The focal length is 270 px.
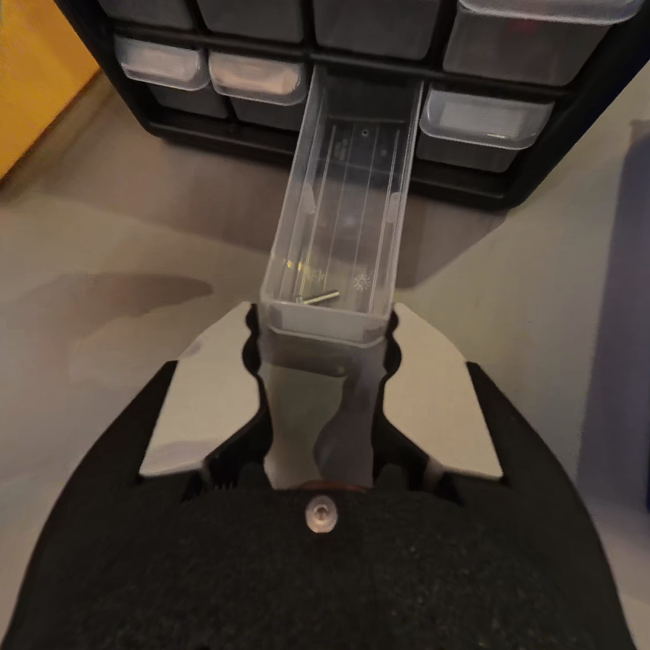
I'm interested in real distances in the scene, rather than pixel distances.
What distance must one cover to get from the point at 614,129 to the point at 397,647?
1.002 feet

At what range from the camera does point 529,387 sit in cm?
14.4

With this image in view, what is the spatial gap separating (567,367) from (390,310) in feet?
0.358

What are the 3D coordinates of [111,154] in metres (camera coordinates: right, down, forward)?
(-0.166, -0.132, 0.212)

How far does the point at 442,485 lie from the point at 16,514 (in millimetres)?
210

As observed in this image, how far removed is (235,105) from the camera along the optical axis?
175 millimetres

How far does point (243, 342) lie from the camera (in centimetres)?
9.7

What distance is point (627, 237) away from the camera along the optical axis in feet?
0.545

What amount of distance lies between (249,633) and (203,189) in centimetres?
22.6

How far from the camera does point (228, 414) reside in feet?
0.236

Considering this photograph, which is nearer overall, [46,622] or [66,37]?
[46,622]

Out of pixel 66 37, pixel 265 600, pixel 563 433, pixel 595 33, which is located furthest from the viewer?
pixel 66 37

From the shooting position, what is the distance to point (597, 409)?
0.139m

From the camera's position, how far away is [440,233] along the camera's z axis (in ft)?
0.575

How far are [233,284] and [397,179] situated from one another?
4.71 inches

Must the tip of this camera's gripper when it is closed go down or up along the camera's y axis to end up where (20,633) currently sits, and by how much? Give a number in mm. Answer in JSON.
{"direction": "down", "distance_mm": 55}

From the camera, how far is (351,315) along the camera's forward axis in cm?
11.2

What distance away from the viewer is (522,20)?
0.333ft

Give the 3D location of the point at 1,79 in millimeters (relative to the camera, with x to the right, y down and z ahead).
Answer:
(-221, -168, 186)

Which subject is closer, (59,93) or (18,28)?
(18,28)

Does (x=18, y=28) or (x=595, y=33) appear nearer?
(x=595, y=33)

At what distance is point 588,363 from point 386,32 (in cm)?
19.0

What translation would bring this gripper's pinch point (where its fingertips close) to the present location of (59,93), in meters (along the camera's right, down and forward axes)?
(-0.211, -0.175, 0.074)

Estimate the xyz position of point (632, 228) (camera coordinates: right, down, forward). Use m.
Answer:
(0.189, -0.059, 0.168)

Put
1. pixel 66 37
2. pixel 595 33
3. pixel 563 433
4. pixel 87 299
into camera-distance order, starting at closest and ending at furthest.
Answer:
pixel 595 33 → pixel 563 433 → pixel 87 299 → pixel 66 37

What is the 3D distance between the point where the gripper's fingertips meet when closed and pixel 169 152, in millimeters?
183

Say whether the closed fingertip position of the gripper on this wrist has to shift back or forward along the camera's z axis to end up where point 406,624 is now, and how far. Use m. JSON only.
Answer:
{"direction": "back", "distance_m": 0.105}
